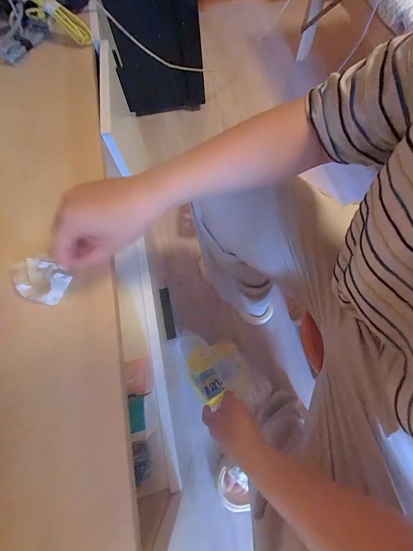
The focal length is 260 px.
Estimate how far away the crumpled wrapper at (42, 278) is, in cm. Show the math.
Endpoints: (12, 278), (72, 278)
Actual span ≈ 8.1 cm
Span in the image = 72 − 12 = 60 px
Depth = focal length × actual span ÷ span in the image = 260 × 8.1 ÷ 60 = 35.1 cm
